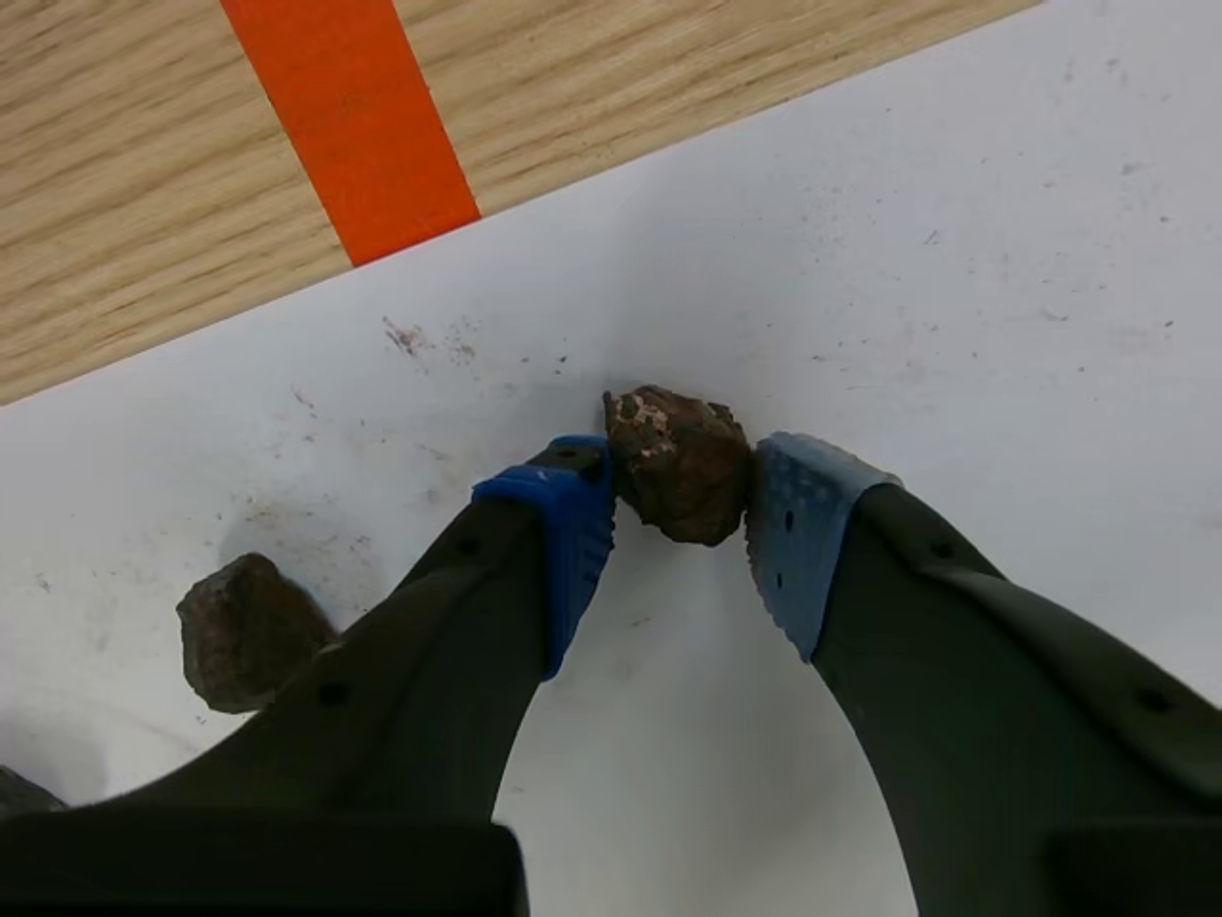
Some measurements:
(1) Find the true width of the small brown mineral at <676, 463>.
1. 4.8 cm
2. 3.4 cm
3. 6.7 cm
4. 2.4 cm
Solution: 4
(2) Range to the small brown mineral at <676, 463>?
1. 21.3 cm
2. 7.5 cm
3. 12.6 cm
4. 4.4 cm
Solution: 3
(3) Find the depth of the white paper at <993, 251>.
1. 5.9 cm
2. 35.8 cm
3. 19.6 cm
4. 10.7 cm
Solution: 4
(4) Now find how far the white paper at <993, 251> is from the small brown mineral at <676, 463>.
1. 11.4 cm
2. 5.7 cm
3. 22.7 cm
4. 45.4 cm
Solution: 2
